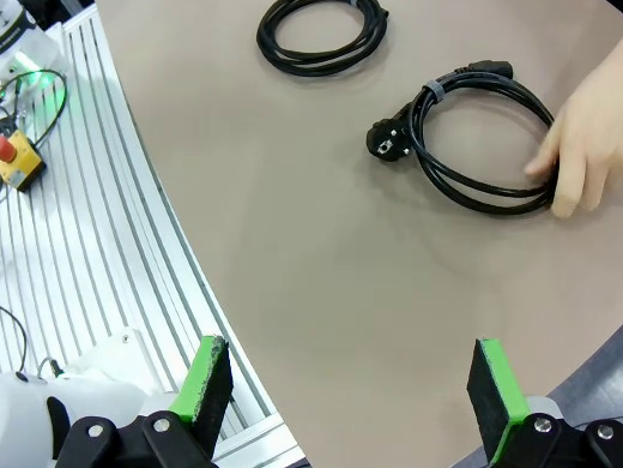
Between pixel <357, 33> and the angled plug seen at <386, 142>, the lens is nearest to the angled plug seen at <386, 142>.
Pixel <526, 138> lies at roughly 368 mm from the camera.
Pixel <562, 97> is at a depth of 377 mm.
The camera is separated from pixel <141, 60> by 510 mm.
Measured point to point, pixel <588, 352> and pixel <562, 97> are 255 mm apart.
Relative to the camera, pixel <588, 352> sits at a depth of 289 mm.
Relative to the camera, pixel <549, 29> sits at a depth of 414 mm.
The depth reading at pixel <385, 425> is 302 mm.
